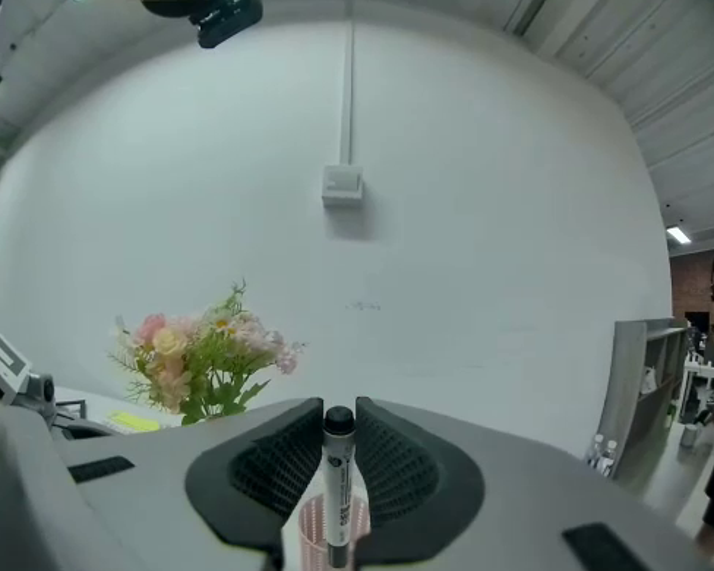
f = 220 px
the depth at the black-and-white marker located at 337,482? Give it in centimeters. 10.0 cm
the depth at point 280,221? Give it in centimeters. 47.9 cm
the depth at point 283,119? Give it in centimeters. 50.4 cm
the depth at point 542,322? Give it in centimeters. 52.9 cm
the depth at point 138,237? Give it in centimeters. 44.4 cm
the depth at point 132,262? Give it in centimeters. 43.8 cm
